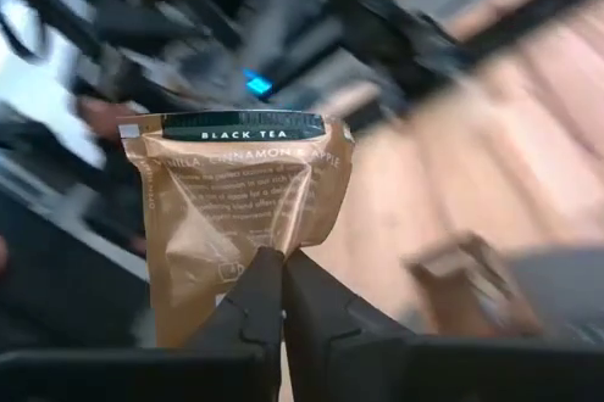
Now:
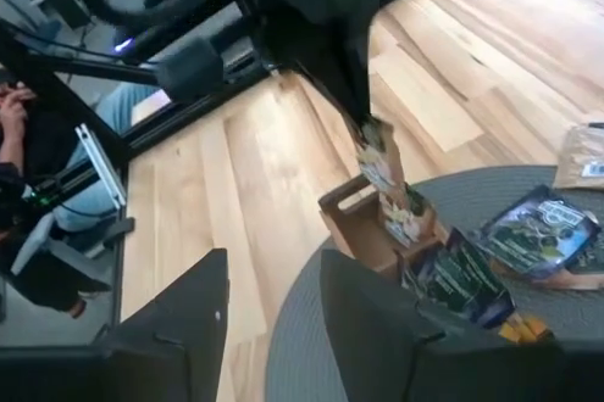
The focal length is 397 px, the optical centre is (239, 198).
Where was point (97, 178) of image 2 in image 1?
hidden
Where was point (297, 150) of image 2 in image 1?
[406, 200]
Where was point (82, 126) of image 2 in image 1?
hidden
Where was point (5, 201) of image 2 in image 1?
hidden
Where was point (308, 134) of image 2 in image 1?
[418, 185]
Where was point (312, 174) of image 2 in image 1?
[418, 228]
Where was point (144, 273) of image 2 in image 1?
hidden
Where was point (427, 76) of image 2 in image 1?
[557, 127]
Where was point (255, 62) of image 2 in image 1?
[375, 106]
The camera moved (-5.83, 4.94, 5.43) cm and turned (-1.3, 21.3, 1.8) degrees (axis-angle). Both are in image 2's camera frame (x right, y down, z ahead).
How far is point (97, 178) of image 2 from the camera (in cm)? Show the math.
In image 1: hidden, so can't triangulate
Estimated depth: about 73.7 cm
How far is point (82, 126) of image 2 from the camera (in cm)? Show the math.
In image 1: hidden, so can't triangulate
Estimated depth: about 65.8 cm
